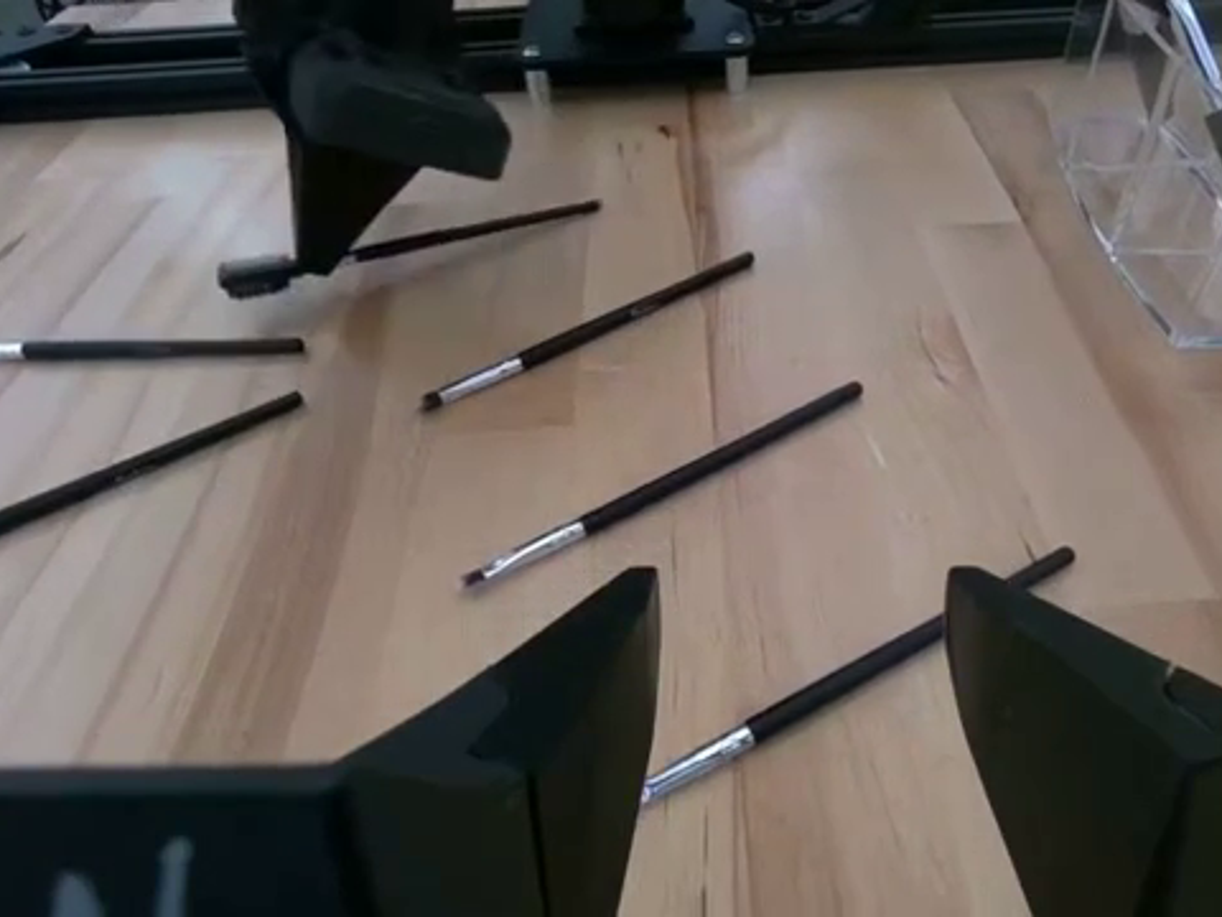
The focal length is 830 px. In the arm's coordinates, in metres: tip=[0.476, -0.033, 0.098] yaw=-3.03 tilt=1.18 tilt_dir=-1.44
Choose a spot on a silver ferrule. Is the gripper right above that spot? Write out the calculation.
Silver ferrule: at (734, 742)
Going straight down, the gripper lands at: (797, 890)
Error right in the image ≈ -0.014 m
Error up in the image ≈ 0.032 m
Image right, in the arm's axes = (cos(yaw), sin(yaw)) = (cos(-3.03), sin(-3.03)) = (-0.994, -0.111)
Image up, in the arm's axes = (-sin(yaw), cos(yaw)) = (0.111, -0.994)
Move = error right × image right + error up × image up = -0.014 × (-0.994, -0.111) + 0.032 × (0.111, -0.994) = (0.017, -0.030) m
Target = tip + move = (0.476, -0.033) + (0.017, -0.030) = (0.493, -0.063) m
Distance to move = √(0.017² + (-0.030)²) = 0.034 m
Lined up (within 0.02 m)? 0.034 ≥ 0.02, so no
